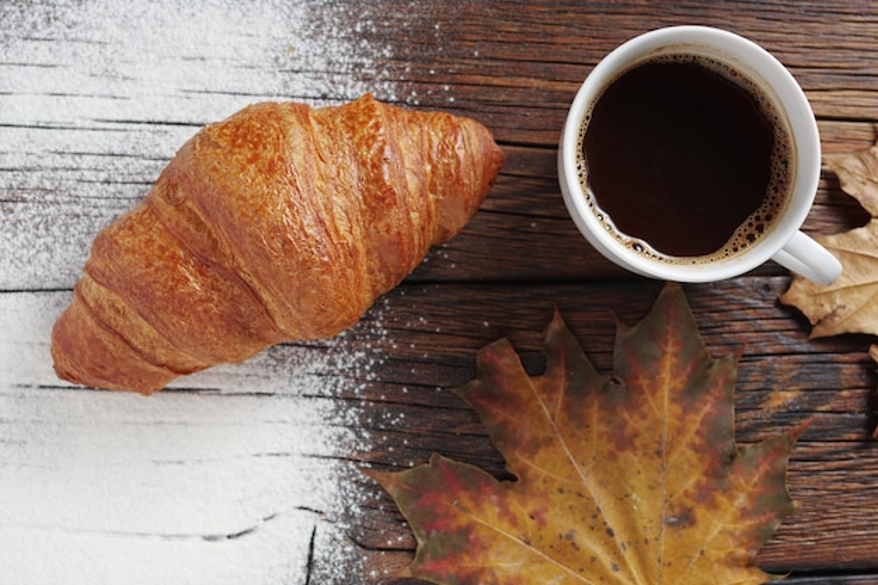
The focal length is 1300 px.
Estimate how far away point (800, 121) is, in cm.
40.6
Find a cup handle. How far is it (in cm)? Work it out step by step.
Pixel: (808, 260)
Opposite edges: (783, 247), (839, 274)
Apparent span = √((839 - 783)² + (274 - 247)²) = 62 px
Physical span ≈ 2.0 cm
Distance from the camera = focal length × physical span / apparent span = 1300 × 2.0 / 62 = 41.9 cm
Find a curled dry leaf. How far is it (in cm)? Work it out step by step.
Pixel: (602, 470)
Opposite edges: (400, 508), (791, 436)
Apparent span = √((791 - 400)² + (508 - 436)²) = 398 px
Physical span ≈ 13.4 cm
Distance from the camera = focal length × physical span / apparent span = 1300 × 13.4 / 398 = 43.8 cm
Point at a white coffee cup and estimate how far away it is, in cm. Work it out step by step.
Pixel: (786, 105)
Opposite edges: (600, 63), (836, 277)
Apparent span = √((836 - 600)² + (277 - 63)²) = 319 px
Physical span ≈ 9.9 cm
Distance from the camera = focal length × physical span / apparent span = 1300 × 9.9 / 319 = 40.3 cm
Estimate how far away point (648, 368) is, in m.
0.436
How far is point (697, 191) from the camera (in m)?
0.419
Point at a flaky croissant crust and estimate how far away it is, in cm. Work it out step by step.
Pixel: (271, 239)
Opposite edges: (52, 348), (485, 129)
Apparent span = √((485 - 52)² + (348 - 129)²) = 485 px
Physical span ≈ 14.7 cm
Distance from the camera = focal length × physical span / apparent span = 1300 × 14.7 / 485 = 39.4 cm
